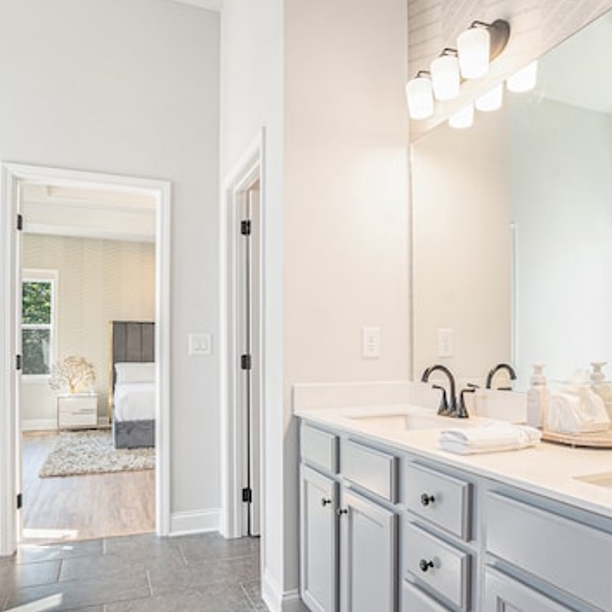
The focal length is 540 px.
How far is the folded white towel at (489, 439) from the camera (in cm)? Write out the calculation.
Edges: (438, 443), (541, 433)
Actual size ≈ 27.6 cm
Size in pixels = √((541 - 438)² + (443 - 433)²) = 103 px
Distance = focal length × actual size / size in pixels = 540 × 27.6 / 103 = 144.7 cm
